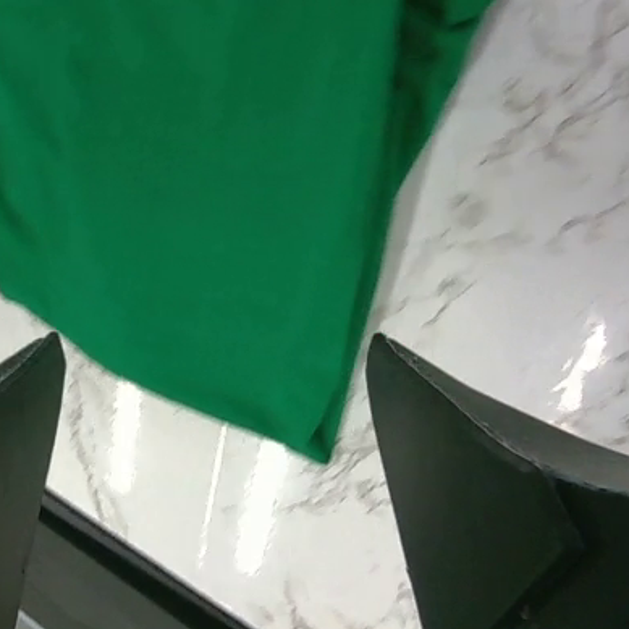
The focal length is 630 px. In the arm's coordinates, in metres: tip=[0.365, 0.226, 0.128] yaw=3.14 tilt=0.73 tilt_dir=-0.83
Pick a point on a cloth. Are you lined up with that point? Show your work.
Cloth: pixel (204, 91)
Where the gripper would land, going straight down: (357, 242)
Error right in the image ≈ -0.059 m
Error up in the image ≈ 0.052 m
Image right, in the arm's axes = (cos(yaw), sin(yaw)) = (cos(3.14), sin(3.14)) = (-1.000, 0.002)
Image up, in the arm's axes = (-sin(yaw), cos(yaw)) = (-0.002, -1.000)
Move = error right * image right + error up * image up = -0.059 * (-1.000, 0.002) + 0.052 * (-0.002, -1.000) = (0.059, -0.052) m
Target = tip + move = (0.365, 0.226) + (0.059, -0.052) = (0.424, 0.174) m
Distance to move = sqrt(0.059^2 + (-0.052)^2) = 0.079 m
Lined up (within 0.02 m)? 0.079 >= 0.02, so no
